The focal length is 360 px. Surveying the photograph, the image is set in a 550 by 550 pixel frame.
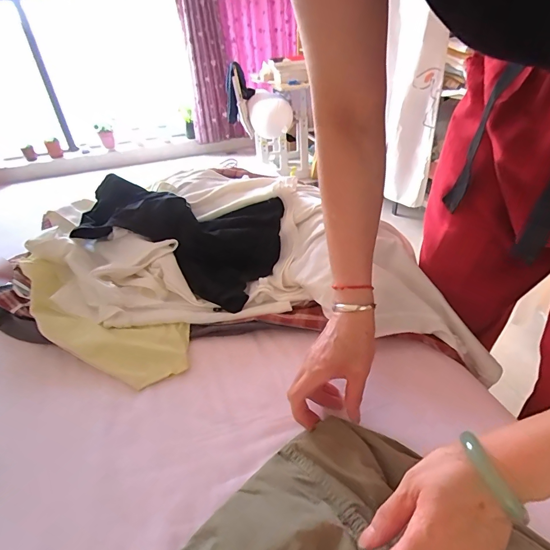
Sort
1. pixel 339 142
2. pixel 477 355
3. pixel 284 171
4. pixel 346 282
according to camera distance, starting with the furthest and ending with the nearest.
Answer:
pixel 284 171 > pixel 477 355 > pixel 346 282 > pixel 339 142

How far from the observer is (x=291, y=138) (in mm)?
2758

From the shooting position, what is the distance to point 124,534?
34.6 cm

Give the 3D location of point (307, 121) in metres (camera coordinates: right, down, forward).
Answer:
(0.206, -0.969, 2.246)

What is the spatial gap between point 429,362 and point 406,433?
9.9 centimetres

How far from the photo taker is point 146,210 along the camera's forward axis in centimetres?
63.4

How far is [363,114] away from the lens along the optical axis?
354 millimetres

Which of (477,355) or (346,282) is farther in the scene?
(477,355)

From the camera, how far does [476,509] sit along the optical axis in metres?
0.254

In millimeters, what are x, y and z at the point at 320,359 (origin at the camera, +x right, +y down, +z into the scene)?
(50, 93, 390)

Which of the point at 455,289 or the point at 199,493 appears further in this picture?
the point at 455,289

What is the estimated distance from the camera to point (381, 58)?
0.324 m

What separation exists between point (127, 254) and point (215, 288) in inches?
6.68

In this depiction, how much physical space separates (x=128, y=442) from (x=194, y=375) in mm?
113

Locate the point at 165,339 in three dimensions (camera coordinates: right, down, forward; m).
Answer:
(-0.163, 0.096, 0.532)

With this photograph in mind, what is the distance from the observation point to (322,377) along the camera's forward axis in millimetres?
385

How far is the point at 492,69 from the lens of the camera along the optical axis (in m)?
0.413

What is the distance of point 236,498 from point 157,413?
0.159m

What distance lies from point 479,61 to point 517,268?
28.5cm

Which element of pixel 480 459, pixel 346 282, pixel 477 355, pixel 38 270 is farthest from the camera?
pixel 38 270

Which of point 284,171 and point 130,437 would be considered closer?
point 130,437

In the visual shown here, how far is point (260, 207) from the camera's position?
0.627m

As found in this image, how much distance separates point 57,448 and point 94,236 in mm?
401
